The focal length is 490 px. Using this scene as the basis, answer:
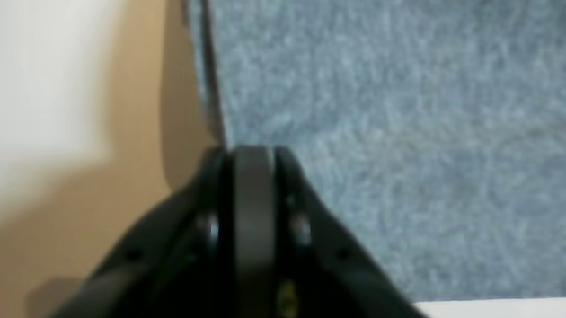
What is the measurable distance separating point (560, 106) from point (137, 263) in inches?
6.11

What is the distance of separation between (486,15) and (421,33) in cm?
2.4

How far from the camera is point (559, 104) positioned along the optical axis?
0.175 m

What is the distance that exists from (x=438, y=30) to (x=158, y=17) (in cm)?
9.3

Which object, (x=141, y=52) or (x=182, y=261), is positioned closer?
(x=182, y=261)

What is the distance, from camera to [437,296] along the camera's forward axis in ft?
0.520

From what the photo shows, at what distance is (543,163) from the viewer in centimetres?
17.0

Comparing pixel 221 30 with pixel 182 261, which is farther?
pixel 221 30

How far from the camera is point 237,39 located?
5.83 inches

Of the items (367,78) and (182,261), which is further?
(367,78)

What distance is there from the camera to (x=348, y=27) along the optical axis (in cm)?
16.0

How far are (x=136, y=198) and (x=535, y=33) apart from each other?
0.482 feet

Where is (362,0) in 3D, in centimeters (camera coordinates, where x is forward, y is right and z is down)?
(16.4, 2.5, -5.0)

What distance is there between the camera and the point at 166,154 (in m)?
0.168

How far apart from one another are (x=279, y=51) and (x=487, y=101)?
0.238 feet

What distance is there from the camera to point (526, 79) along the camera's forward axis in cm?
17.4

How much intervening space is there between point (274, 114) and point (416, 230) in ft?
0.192

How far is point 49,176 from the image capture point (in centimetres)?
16.8

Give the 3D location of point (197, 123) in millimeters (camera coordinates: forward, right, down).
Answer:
(168, -30, -12)

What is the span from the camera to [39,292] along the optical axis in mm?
168

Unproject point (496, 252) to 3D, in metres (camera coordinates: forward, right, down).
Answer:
(0.162, 0.069, 0.031)
